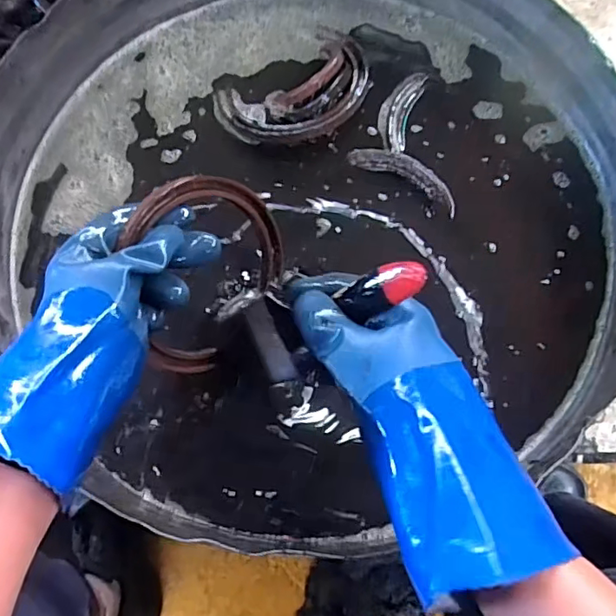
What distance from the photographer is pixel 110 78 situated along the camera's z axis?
0.540m

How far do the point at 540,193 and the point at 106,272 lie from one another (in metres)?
0.397

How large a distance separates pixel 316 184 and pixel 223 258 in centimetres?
11.4

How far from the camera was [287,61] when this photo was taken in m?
0.555

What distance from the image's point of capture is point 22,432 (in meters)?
0.274

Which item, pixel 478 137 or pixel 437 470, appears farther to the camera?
pixel 478 137

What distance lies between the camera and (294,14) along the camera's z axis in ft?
1.859

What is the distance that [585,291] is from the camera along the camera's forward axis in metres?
0.492

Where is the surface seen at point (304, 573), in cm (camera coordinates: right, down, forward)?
(-0.4, 33.5, 69.2)

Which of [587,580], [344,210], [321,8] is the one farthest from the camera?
[321,8]

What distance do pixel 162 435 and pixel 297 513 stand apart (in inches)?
5.00

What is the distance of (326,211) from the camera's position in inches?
20.05

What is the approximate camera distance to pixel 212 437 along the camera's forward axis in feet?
1.485

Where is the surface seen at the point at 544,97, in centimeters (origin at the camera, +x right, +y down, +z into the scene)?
(23.3, -20.7, 53.8)

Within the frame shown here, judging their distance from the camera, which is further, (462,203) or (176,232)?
(462,203)

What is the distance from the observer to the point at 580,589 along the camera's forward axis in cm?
27.1

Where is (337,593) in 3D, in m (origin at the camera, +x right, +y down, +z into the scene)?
(0.035, 0.345, 0.663)

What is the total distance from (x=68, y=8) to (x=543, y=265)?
475mm

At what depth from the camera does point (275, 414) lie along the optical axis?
1.521 ft

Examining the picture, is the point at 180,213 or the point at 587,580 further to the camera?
the point at 180,213

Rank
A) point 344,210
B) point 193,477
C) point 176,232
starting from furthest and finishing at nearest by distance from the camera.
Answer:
point 344,210, point 193,477, point 176,232

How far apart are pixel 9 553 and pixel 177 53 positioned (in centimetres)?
46.8

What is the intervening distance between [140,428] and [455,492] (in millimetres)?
281
